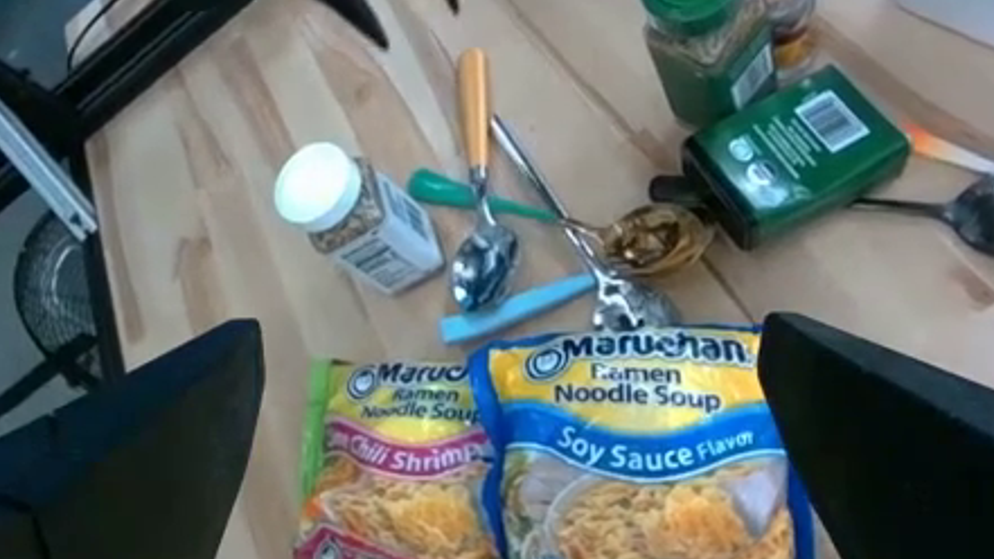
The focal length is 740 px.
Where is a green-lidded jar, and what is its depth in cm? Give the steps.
Pixel: (706, 32)
Edge pixels: (649, 51), (765, 8)
Apparent size = sqrt((765 - 649)^2 + (51 - 8)^2) = 124 px
Physical size: about 5.2 cm
Depth = focal length * physical size / apparent size = 740 * 5.2 / 124 = 31.0 cm
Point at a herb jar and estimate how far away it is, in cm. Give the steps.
Pixel: (366, 226)
Edge pixels: (329, 257), (390, 181)
Apparent size = sqrt((390 - 329)^2 + (257 - 181)^2) = 97 px
Physical size: about 5.1 cm
Depth = focal length * physical size / apparent size = 740 * 5.1 / 97 = 38.9 cm
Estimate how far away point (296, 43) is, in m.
0.59
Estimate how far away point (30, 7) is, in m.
2.65
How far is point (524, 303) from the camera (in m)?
0.40
